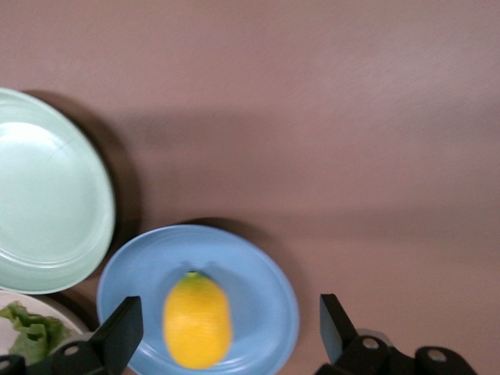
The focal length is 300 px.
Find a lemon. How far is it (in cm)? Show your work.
Pixel: (197, 312)
Edges: (163, 320), (230, 320)
Apparent span = 230 − 163 = 67 px
True span ≈ 6.0 cm
Distance from the camera = focal length × true span ÷ apparent span = 300 × 6.0 ÷ 67 = 26.9 cm
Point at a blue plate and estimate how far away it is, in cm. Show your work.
Pixel: (150, 263)
Edges: (98, 300), (295, 300)
Apparent span = 295 − 98 = 197 px
True span ≈ 19.2 cm
Distance from the camera = focal length × true span ÷ apparent span = 300 × 19.2 ÷ 197 = 29.2 cm
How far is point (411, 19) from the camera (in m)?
0.237
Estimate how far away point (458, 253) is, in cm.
28.4
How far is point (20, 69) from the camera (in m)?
0.272
